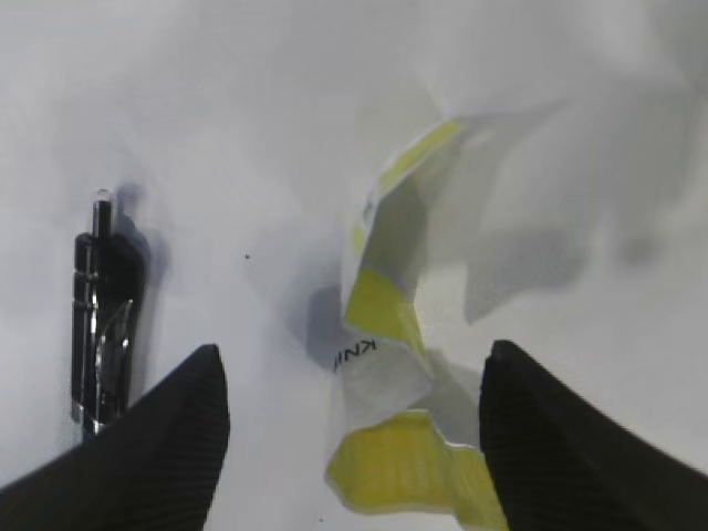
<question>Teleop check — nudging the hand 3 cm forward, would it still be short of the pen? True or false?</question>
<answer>false</answer>
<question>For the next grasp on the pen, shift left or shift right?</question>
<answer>From what I can see, left.</answer>
